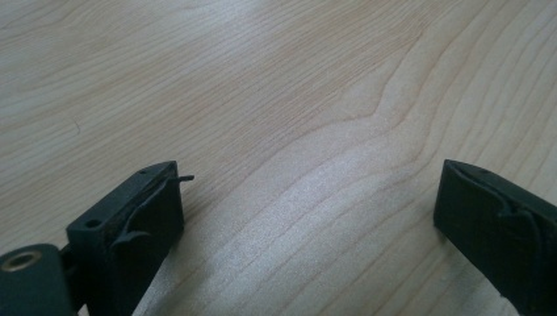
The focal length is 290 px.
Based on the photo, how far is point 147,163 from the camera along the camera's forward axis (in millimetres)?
109

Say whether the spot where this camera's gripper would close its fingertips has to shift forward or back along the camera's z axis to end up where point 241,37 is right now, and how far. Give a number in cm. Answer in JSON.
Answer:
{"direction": "forward", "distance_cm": 2.6}

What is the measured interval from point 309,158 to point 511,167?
77mm

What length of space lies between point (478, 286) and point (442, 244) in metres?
0.015

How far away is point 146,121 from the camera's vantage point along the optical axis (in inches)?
4.63

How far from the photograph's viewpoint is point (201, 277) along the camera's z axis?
3.56 inches

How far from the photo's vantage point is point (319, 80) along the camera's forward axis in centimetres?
12.7

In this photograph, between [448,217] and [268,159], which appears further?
[268,159]

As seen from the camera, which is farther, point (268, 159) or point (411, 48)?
point (411, 48)

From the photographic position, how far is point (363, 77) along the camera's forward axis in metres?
0.128

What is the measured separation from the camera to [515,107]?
0.120m

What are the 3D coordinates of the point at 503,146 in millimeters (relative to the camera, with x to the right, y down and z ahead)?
(89, -4, 112)

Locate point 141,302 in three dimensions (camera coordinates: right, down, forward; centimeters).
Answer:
(-4.3, 4.4, 8.7)

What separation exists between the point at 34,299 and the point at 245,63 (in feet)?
0.363

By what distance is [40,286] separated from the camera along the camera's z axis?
4.9 centimetres

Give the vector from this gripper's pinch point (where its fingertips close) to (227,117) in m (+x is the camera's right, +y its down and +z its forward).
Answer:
(-0.031, -0.024, 0.005)

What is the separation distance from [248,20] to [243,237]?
109mm

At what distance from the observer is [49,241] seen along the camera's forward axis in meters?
0.096

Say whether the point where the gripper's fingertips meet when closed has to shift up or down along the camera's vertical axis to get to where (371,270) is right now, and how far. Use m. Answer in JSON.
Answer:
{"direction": "down", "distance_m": 0.029}

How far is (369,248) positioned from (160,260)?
0.064 meters

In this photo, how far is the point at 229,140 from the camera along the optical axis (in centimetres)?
11.3

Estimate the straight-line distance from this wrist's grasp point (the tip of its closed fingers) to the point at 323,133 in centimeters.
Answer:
1.9

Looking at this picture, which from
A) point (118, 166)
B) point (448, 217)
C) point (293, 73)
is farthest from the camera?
point (293, 73)

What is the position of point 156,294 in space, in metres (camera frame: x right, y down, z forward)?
(-0.038, 0.042, 0.088)

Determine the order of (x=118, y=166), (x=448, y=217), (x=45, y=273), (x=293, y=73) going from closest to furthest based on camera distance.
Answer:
(x=45, y=273), (x=448, y=217), (x=118, y=166), (x=293, y=73)

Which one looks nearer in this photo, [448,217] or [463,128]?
[448,217]

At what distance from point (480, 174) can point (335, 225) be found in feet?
0.147
